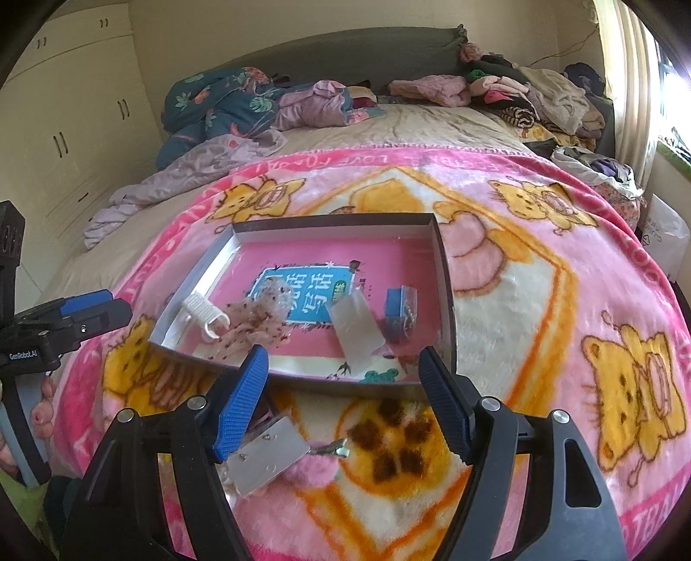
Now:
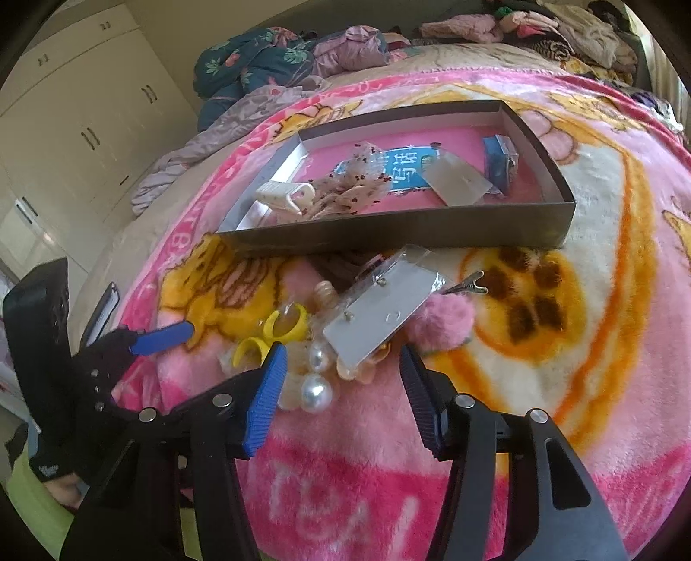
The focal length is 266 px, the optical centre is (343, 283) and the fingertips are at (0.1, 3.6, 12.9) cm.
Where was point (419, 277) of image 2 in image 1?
[294, 441]
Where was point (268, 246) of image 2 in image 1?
[190, 363]
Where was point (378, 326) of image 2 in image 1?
[261, 471]
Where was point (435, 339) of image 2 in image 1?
[303, 484]
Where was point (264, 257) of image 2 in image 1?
[189, 366]
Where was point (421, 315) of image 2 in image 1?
[291, 470]
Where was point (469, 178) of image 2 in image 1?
[366, 328]
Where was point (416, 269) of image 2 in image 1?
[295, 432]
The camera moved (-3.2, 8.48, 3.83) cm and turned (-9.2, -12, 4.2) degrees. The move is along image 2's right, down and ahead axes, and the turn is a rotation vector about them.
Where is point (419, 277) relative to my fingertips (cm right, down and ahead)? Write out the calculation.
Same point in image 1: (294, 441)
Lens distortion: too large to triangulate
Depth by eye ≈ 13.1 cm
Right of the camera ≈ 3.9 cm
Down from the camera ≈ -0.3 cm
Offset = (right, down, depth) - fingertips = (3.9, -0.3, 13.1) - (0.1, 3.6, 12.9) = (3.8, -3.9, 0.2) cm
Between the fingers? no
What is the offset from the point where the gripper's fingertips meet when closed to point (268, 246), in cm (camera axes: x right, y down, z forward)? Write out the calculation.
Same point in image 1: (190, 363)
Lens distortion: too large to triangulate
Depth by eye ≈ 22.9 cm
Right of the camera ≈ -6.7 cm
Down from the camera ≈ -3.4 cm
Offset = (right, down, depth) - fingertips = (-6.7, -3.4, 22.9) - (0.1, 3.6, 12.9) = (-6.8, -7.0, 10.0) cm
Between the fingers? no
